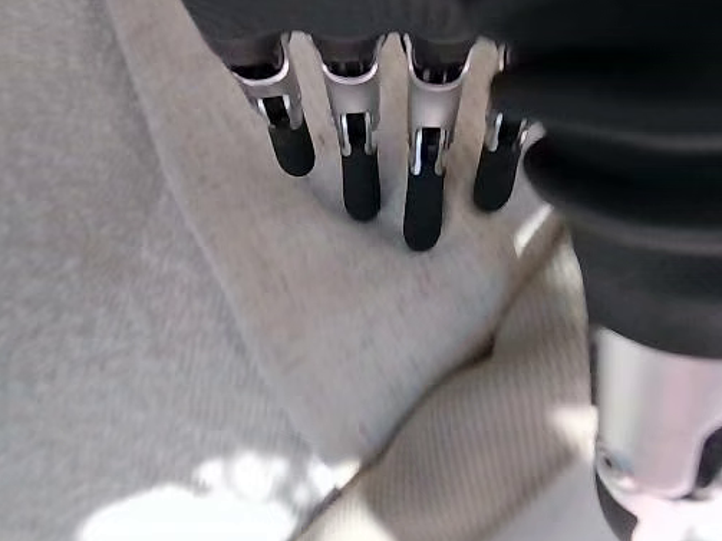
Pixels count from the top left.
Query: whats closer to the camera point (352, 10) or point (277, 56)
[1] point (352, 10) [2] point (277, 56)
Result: [1] point (352, 10)
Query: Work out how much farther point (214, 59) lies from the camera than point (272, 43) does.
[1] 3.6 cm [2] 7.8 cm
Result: [2] 7.8 cm
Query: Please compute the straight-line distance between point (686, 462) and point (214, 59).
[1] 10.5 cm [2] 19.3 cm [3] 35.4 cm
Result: [2] 19.3 cm
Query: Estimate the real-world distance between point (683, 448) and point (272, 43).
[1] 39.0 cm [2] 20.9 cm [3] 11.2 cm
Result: [3] 11.2 cm
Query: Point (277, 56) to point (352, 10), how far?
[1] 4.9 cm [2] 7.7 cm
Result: [1] 4.9 cm
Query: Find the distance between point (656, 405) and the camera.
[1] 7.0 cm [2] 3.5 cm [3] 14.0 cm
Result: [1] 7.0 cm
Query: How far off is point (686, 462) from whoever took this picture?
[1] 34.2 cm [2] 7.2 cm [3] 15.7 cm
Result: [2] 7.2 cm
